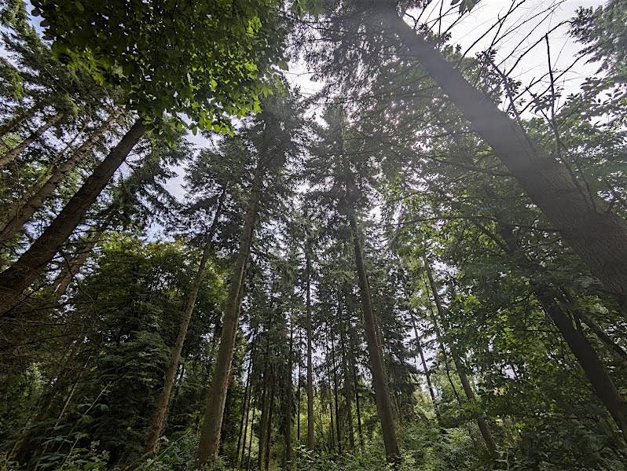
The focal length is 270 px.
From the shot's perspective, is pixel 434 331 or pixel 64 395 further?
pixel 64 395

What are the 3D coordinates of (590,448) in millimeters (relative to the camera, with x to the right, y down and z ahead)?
(2973, 2286, 2859)

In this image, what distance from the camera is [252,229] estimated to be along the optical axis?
29.1ft

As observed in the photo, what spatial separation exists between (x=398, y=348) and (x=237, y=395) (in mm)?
10937

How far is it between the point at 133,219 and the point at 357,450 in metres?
12.7

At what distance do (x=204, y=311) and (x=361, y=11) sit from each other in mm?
14088

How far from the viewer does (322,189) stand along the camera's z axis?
34.9 ft

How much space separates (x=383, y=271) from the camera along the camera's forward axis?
12859mm

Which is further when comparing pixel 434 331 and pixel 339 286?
pixel 339 286

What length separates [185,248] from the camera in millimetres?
13648

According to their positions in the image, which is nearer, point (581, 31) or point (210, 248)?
point (581, 31)

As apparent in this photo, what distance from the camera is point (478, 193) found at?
13.7 ft

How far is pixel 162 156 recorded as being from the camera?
414 inches

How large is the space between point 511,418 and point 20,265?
22.4ft

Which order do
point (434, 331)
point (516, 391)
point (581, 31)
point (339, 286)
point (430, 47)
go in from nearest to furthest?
1. point (581, 31)
2. point (430, 47)
3. point (516, 391)
4. point (434, 331)
5. point (339, 286)

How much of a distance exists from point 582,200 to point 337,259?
1004 cm

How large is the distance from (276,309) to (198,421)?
20.8 ft

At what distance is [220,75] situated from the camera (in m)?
2.56

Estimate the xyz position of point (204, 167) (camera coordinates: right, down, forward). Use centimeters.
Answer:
(-438, -275, 1071)

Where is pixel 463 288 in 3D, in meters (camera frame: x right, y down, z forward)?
(2.86, 1.00, 5.05)

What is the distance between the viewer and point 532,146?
232 centimetres

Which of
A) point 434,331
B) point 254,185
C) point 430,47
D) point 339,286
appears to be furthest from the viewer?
point 339,286

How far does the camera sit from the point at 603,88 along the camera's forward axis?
3369 millimetres
